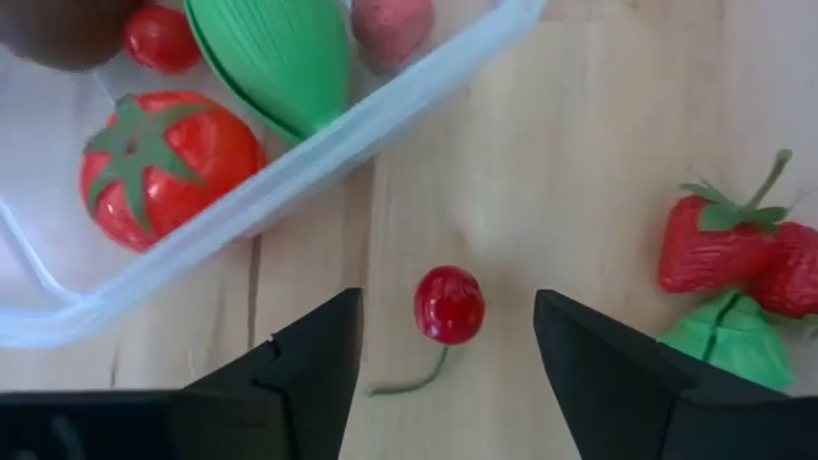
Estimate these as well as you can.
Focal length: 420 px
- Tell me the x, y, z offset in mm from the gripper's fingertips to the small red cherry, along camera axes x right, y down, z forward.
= (2, 4, 27)
